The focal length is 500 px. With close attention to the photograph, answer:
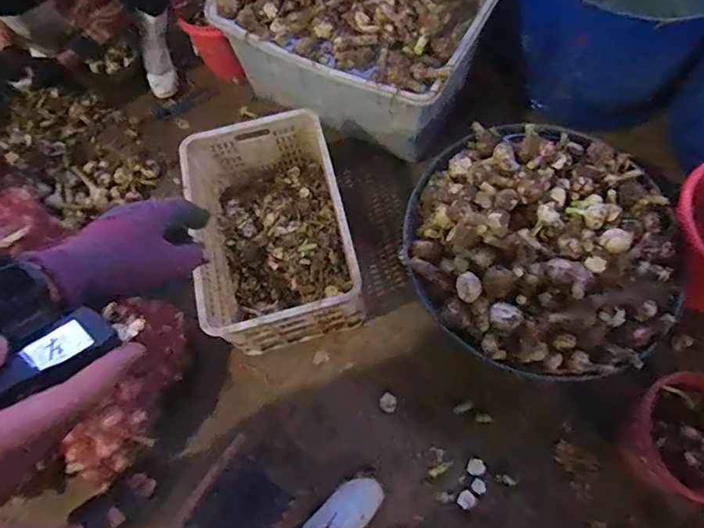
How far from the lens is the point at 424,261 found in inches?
46.58

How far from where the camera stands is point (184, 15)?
157.1 centimetres

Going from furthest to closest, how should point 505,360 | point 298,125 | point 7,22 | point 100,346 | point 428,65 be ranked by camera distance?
1. point 7,22
2. point 298,125
3. point 428,65
4. point 505,360
5. point 100,346

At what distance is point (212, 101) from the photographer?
5.587 ft

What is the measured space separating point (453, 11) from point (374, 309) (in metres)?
0.856

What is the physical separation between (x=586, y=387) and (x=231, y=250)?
1.007 metres

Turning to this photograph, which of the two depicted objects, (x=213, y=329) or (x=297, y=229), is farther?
(x=297, y=229)

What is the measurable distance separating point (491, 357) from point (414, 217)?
1.262 feet

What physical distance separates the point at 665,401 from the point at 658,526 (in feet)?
0.932

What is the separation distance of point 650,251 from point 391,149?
0.729m

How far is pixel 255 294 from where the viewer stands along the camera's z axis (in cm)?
137.2

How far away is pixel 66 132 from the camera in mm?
1682

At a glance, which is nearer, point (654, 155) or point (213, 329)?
point (213, 329)

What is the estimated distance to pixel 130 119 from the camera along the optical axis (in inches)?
66.51

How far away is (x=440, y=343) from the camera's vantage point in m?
1.340

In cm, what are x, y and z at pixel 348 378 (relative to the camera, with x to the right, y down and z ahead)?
(-0.7, 29.9, 134.8)

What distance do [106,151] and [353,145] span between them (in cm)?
85.1

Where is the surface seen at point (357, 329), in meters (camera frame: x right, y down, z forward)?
(0.018, 0.179, 1.430)

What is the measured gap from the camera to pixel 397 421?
1292 mm

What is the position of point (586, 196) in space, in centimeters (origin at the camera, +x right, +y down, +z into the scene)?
(55.8, -16.3, 115.4)

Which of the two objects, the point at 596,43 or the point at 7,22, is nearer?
the point at 596,43

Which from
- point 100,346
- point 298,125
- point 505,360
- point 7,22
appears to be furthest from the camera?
point 7,22

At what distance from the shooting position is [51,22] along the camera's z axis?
1524 mm
